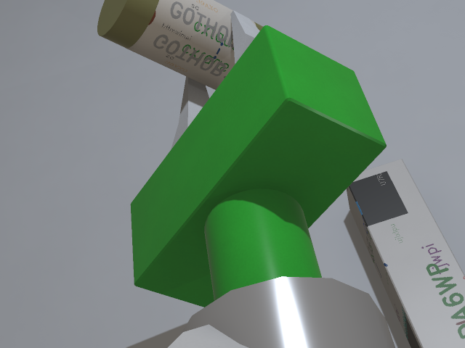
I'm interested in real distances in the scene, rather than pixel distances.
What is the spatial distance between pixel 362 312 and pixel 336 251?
31.2 centimetres

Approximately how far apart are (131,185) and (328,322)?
1.404 ft

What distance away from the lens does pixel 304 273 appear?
0.27m

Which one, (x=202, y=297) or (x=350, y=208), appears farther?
(x=350, y=208)

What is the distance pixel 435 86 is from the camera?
0.64 meters

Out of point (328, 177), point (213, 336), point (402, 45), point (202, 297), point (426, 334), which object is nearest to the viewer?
point (213, 336)

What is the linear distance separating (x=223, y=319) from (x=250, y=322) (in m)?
0.01

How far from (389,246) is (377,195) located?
44 mm

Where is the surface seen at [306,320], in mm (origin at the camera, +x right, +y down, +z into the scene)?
(23, 45, 234)

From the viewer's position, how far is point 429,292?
18.67 inches

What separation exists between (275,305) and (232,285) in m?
0.04

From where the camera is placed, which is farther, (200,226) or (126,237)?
(126,237)

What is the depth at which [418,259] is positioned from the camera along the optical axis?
19.34 inches

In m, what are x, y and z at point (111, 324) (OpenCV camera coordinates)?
(-0.089, 0.111, 0.558)

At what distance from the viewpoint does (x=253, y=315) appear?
0.24 meters

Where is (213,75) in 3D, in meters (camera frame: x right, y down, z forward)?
(-0.010, -0.053, 0.404)

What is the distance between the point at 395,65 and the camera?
669 millimetres

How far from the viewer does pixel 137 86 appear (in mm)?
727

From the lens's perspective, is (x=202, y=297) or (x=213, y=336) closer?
(x=213, y=336)

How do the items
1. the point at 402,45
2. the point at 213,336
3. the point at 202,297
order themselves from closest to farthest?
1. the point at 213,336
2. the point at 202,297
3. the point at 402,45

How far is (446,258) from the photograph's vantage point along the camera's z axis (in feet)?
1.60

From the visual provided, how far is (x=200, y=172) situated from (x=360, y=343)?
113 mm

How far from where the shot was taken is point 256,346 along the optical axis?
0.752 feet
